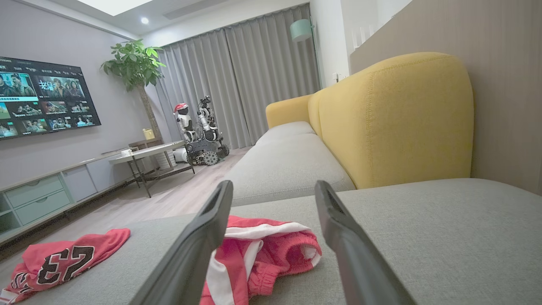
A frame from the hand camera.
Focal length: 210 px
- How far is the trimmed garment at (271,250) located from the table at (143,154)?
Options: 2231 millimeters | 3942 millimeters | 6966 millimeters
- 2231 millimeters
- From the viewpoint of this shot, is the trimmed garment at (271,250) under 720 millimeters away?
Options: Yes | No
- Yes
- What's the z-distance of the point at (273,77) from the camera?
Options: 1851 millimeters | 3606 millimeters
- 3606 millimeters
